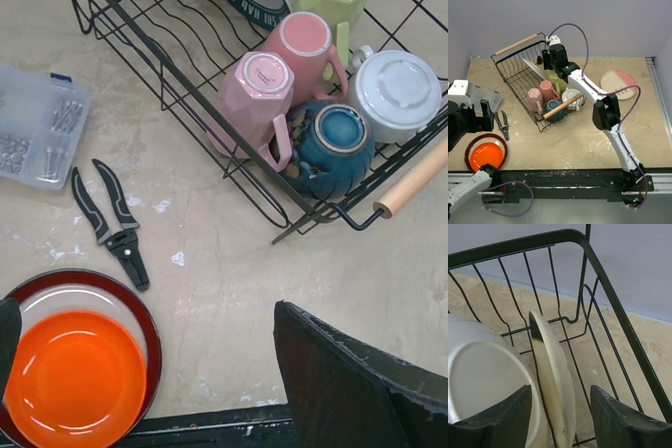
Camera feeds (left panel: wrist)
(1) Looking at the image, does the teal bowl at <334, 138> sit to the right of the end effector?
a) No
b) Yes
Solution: b
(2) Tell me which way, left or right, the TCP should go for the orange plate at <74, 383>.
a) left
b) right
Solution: a
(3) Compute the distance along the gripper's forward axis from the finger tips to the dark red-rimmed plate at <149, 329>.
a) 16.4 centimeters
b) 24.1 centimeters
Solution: a
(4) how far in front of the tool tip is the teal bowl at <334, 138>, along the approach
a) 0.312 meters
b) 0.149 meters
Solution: a
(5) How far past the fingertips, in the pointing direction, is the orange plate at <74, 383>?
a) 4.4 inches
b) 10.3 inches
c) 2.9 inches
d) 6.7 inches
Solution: a
